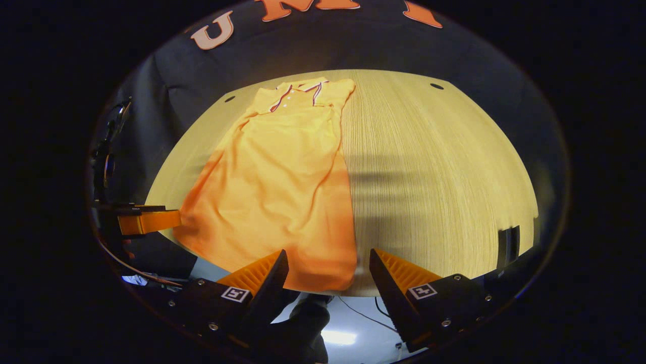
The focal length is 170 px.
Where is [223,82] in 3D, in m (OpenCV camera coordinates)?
(-0.509, -0.602, 0.534)

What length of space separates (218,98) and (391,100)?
84.1 cm

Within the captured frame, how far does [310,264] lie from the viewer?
0.505 feet

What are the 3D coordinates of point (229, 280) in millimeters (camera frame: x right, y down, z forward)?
(-66, 74, 81)

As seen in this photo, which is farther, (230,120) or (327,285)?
(230,120)

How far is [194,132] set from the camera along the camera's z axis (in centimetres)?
41.1

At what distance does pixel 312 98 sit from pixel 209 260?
0.435 m

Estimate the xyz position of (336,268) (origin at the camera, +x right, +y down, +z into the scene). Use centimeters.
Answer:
(1.3, 9.6, 14.8)

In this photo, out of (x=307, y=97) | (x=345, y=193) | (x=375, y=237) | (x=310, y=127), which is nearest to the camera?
(x=375, y=237)

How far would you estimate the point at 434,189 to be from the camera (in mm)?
176

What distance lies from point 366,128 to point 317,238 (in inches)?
8.52

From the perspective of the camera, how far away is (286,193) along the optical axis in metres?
0.205

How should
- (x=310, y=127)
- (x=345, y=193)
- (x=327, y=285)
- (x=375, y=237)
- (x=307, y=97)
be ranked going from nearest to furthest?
(x=327, y=285), (x=375, y=237), (x=345, y=193), (x=310, y=127), (x=307, y=97)

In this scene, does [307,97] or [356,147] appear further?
[307,97]

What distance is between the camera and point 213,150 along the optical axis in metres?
0.298

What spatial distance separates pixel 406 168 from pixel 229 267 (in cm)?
27.9

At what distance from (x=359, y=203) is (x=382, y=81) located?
471 mm

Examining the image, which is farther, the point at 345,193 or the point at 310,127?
the point at 310,127

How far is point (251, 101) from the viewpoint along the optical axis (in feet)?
1.395

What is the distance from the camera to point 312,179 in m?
0.211

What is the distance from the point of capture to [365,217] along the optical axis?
0.177 meters

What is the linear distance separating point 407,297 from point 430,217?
0.424ft

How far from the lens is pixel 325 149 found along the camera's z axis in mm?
238
